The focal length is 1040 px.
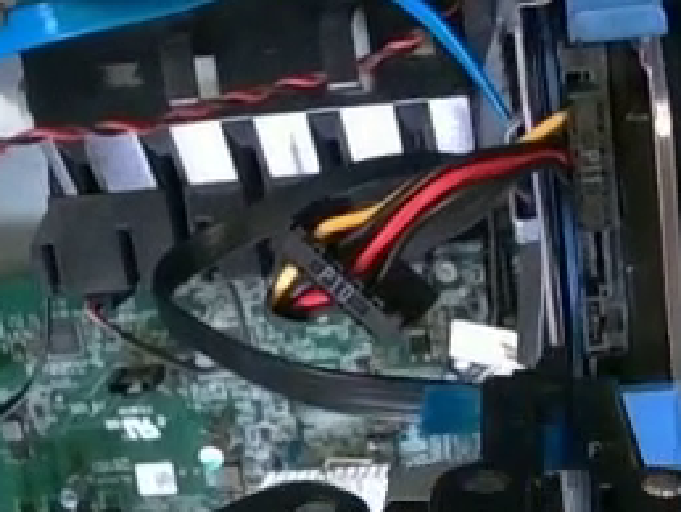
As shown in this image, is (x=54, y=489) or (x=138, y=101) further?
(x=54, y=489)

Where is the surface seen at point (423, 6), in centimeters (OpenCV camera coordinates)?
(1.7, -5.1, 21.0)

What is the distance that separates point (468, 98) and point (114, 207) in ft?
0.30

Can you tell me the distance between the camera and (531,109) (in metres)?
0.18

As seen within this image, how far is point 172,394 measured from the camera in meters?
0.37

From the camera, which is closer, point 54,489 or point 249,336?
point 249,336

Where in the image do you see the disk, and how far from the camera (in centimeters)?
[618,191], 18.4 centimeters

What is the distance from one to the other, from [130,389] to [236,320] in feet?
0.13

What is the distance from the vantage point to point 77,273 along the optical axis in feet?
0.90

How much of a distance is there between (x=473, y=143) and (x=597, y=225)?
0.07 meters

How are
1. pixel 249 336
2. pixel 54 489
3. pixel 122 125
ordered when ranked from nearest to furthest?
pixel 122 125, pixel 249 336, pixel 54 489

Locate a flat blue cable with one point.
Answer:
(157, 3)

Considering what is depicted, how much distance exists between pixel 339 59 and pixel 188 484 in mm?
202

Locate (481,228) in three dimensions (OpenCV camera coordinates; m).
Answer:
(0.045, -0.009, 0.327)

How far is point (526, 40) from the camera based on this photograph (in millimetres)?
174

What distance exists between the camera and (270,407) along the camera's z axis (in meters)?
0.36

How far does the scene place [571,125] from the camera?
0.559ft

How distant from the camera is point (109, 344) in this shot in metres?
0.37

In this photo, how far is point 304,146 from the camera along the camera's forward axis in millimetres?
247
